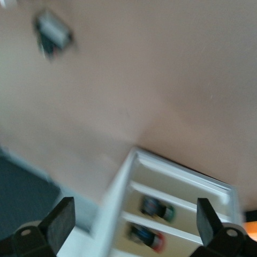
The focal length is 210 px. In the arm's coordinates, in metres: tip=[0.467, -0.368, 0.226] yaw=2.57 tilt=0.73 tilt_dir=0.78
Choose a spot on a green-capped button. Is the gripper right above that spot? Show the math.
Green-capped button: pixel (158, 207)
Where the gripper would land: (169, 65)
Offset right in the picture ~ 0.002 m
Offset up in the picture ~ -0.303 m
Picture right, in the arm's axes = (cos(yaw), sin(yaw)) = (cos(2.57), sin(2.57)) = (-0.841, 0.541)
Picture up, in the arm's axes = (-sin(yaw), cos(yaw)) = (-0.541, -0.841)
Move = offset right * picture right + offset up * picture up = 0.002 * (-0.841, 0.541) + (-0.303) * (-0.541, -0.841) = (0.162, 0.256) m
New position = tip + move = (0.467, -0.368) + (0.162, 0.256) = (0.629, -0.112) m
Distance to move = sqrt(0.162**2 + 0.256**2) = 0.303 m
Lined up (within 0.02 m)? 0.303 >= 0.02, so no
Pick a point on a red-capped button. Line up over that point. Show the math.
Red-capped button: pixel (146, 237)
Where the gripper would land: (169, 65)
Offset right in the picture ~ -0.011 m
Offset up in the picture ~ -0.292 m
Picture right, in the arm's axes = (cos(yaw), sin(yaw)) = (cos(2.57), sin(2.57)) = (-0.841, 0.541)
Picture up, in the arm's axes = (-sin(yaw), cos(yaw)) = (-0.541, -0.841)
Move = offset right * picture right + offset up * picture up = -0.011 * (-0.841, 0.541) + (-0.292) * (-0.541, -0.841) = (0.167, 0.240) m
New position = tip + move = (0.467, -0.368) + (0.167, 0.240) = (0.634, -0.128) m
Distance to move = sqrt(0.167**2 + 0.240**2) = 0.292 m
Already lined up (within 0.02 m)? 0.292 >= 0.02, so no
